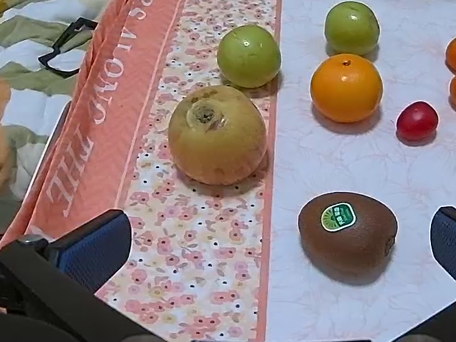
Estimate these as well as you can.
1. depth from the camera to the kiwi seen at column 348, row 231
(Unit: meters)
0.272m
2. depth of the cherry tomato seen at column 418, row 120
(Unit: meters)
0.359m
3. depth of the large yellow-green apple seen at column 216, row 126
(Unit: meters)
0.310m
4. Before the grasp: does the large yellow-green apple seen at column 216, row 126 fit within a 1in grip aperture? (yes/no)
No
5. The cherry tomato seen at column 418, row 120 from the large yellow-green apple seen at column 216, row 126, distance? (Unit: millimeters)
159mm
